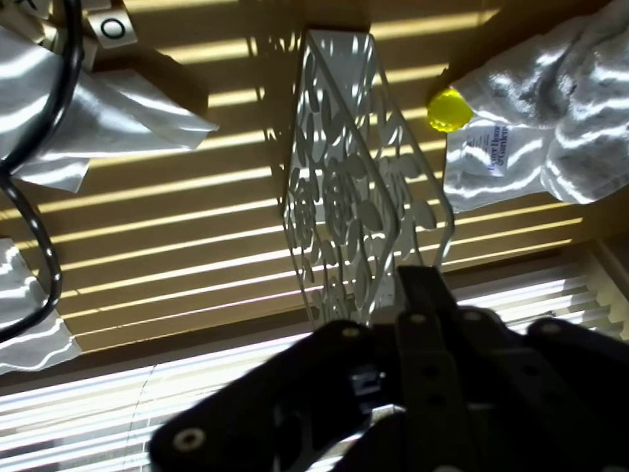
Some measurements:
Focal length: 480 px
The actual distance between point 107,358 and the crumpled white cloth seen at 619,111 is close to 48.5 centimetres.
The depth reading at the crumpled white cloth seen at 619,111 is 32.4 centimetres.
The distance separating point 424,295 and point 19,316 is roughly 37.2 centimetres.
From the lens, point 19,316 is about 39.5 centimetres away.
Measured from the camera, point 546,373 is 9.5 centimetres away.
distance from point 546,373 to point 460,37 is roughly 26.0 centimetres
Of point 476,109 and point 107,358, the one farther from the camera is point 107,358.
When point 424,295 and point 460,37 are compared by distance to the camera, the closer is point 424,295.
